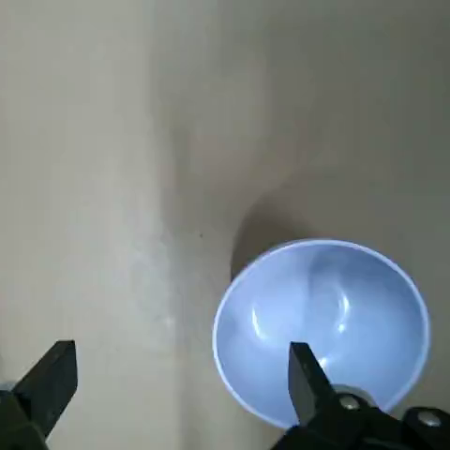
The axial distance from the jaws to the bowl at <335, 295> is 11cm.
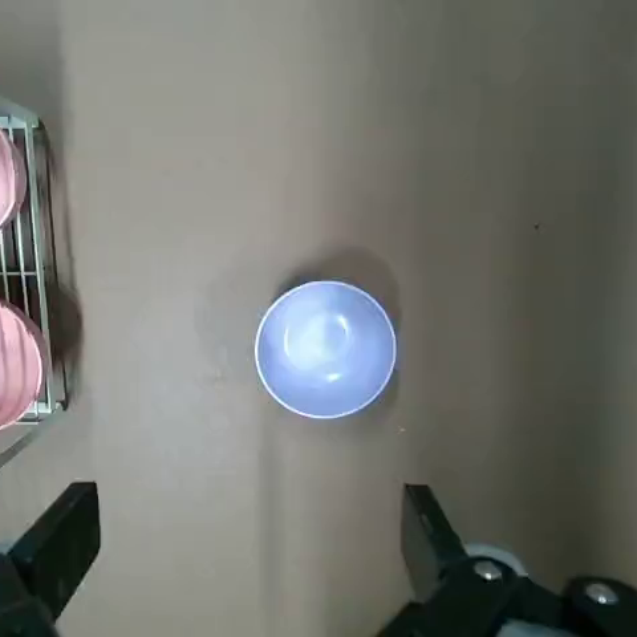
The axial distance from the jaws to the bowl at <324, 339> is 37cm.
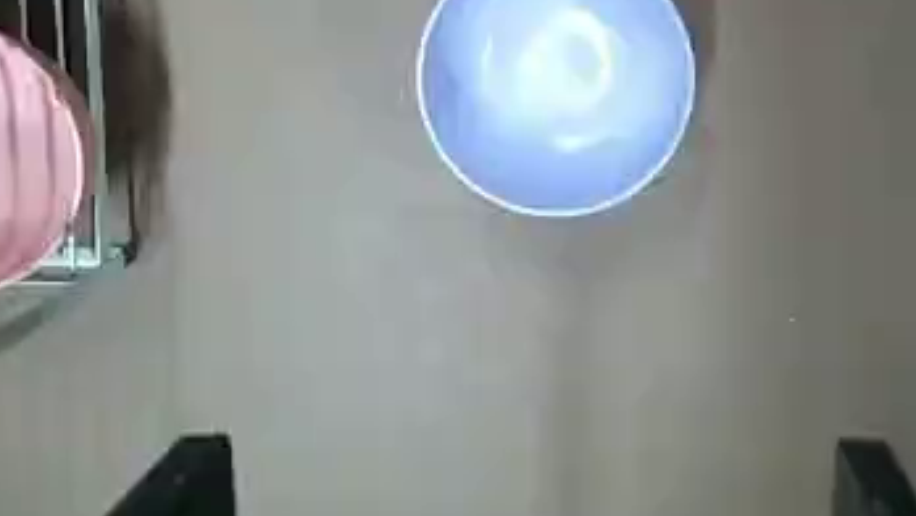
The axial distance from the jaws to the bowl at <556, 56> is 39cm.
